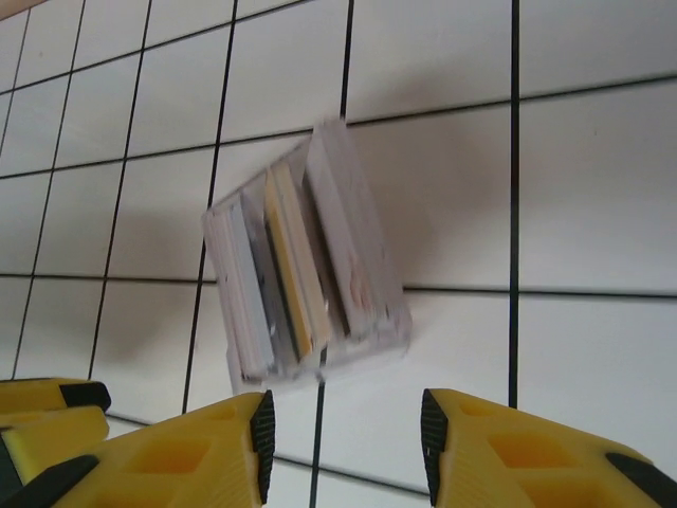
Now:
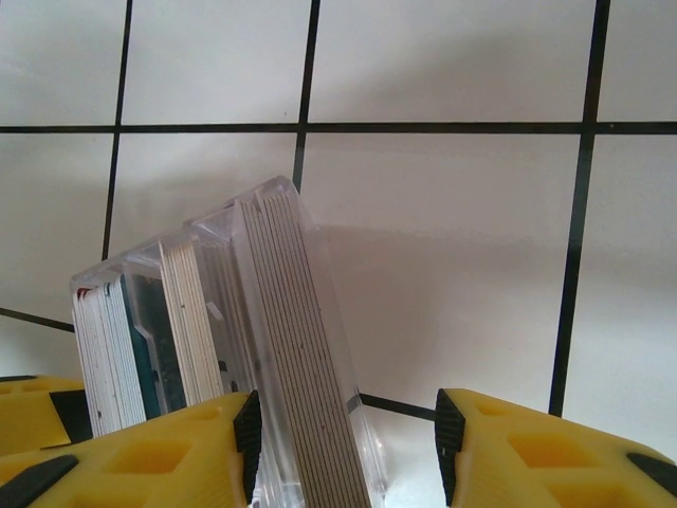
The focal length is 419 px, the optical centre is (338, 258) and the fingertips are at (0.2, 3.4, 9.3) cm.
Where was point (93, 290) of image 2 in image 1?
[222, 210]
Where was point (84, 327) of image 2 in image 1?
[217, 238]
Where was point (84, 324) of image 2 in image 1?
[216, 235]
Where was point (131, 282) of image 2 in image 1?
[246, 204]
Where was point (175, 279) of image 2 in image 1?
[279, 187]
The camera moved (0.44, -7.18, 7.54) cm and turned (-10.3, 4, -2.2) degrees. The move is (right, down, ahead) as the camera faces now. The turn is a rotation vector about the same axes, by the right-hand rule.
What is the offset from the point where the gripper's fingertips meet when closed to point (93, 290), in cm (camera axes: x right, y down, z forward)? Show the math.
Match in image 1: (222, 210)
Lens distortion: small
With the camera's turn undone = (222, 210) rotated by (10.3, -4, 2.2) degrees = (188, 124)
Shift in y = 124 - 290 = -166 px
Pixels from centre = 124 - 258 = -134 px
Depth = (focal length * move down - pixels from centre * move ahead) / shift = (419 * (-7.18) - (-134) * 7.54) / (-166) = (-3008.42 - (-1010.36)) / (-166) = -1998.06 / (-166) = 12.0 cm
Right of the camera = (x - centre x) * depth / focal length = (93 - 338) * 12.0 / 419 = -7.0 cm
Down from the camera = (y - centre y) * depth / focal length = (290 - 258) * 12.0 / 419 = 0.9 cm
Offset = (right, down, depth) - fingertips = (-7.0, 0.9, 12.0) - (0.2, 3.4, 9.3) = (-7.2, -2.5, 2.7) cm
Would closing now pinch that exact spot? no
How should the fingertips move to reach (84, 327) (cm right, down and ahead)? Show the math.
Match in image 1: (217, 238)
Lens distortion: small
With the camera's turn undone = (217, 238) rotated by (10.3, -4, 2.2) degrees = (183, 154)
Shift in y = 154 - 327 = -173 px
Pixels from centre = 154 - 258 = -104 px
Depth = (focal length * move down - pixels from centre * move ahead) / shift = (419 * (-7.18) - (-104) * 7.54) / (-173) = (-3008.42 - (-784.16)) / (-173) = -2224.26 / (-173) = 12.9 cm
Right of the camera = (x - centre x) * depth / focal length = (84 - 338) * 12.9 / 419 = -7.8 cm
Down from the camera = (y - centre y) * depth / focal length = (327 - 258) * 12.9 / 419 = 2.1 cm
Offset = (right, down, depth) - fingertips = (-7.8, 2.1, 12.9) - (0.2, 3.4, 9.3) = (-8.0, -1.3, 3.6) cm
Would closing now pinch that exact spot? no
